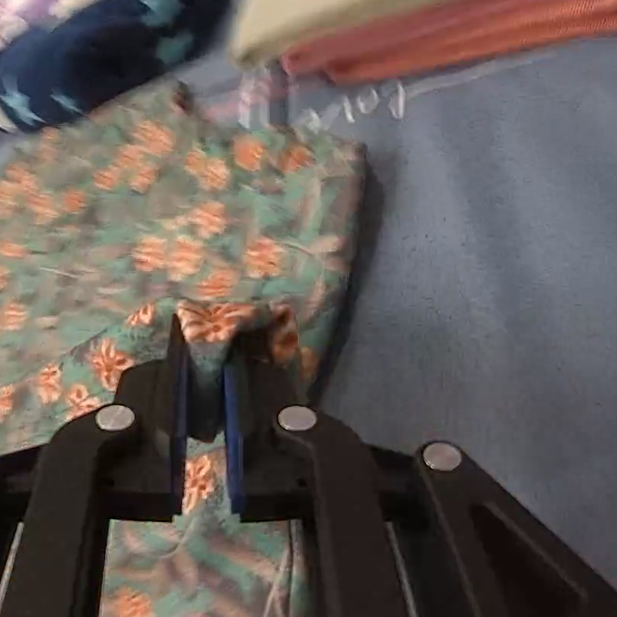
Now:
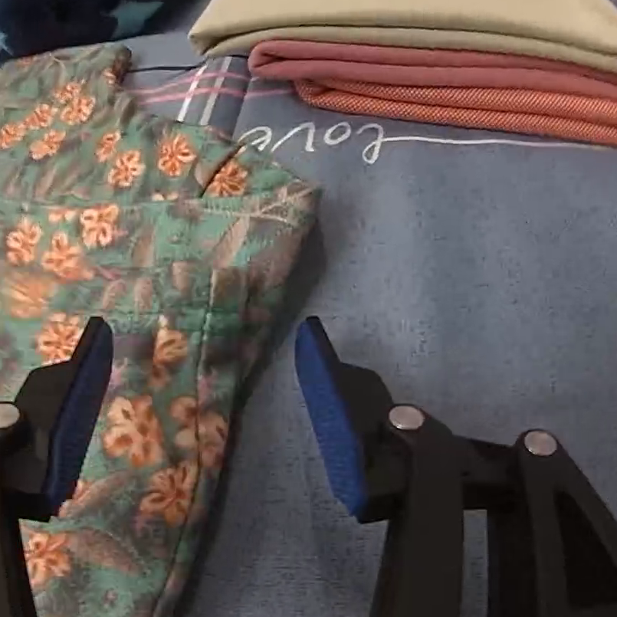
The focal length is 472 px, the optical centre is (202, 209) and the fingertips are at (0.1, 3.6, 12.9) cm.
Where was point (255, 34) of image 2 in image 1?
[282, 40]
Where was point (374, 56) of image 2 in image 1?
[378, 29]
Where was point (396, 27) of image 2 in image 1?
out of view
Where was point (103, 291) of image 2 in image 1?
[230, 268]
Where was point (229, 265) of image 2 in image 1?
[314, 217]
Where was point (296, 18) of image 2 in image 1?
[309, 16]
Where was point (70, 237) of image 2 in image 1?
[190, 236]
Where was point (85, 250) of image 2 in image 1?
[205, 241]
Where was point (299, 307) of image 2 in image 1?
[375, 237]
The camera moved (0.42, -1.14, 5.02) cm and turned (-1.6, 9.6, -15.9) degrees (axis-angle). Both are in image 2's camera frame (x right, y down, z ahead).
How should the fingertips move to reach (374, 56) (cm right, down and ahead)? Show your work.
Same point in image 1: (378, 29)
Lens distortion: too large to triangulate
Depth by eye ~ 17.7 cm
Right of the camera ~ 7.0 cm
Down from the camera ~ -6.3 cm
From the fingertips = (right, down, depth) - fingertips = (7.0, -6.3, 17.7) - (0.1, 3.6, 12.9) = (6.9, -9.9, 4.8) cm
Between the fingers? no
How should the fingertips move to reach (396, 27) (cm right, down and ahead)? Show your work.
Same point in image 1: out of view, so can't triangulate
Depth by eye ~ 17.2 cm
Right of the camera ~ 8.0 cm
Down from the camera ~ -7.5 cm
From the fingertips = (right, down, depth) - fingertips = (8.0, -7.5, 17.2) - (0.1, 3.6, 12.9) = (7.9, -11.1, 4.3) cm
Between the fingers? no
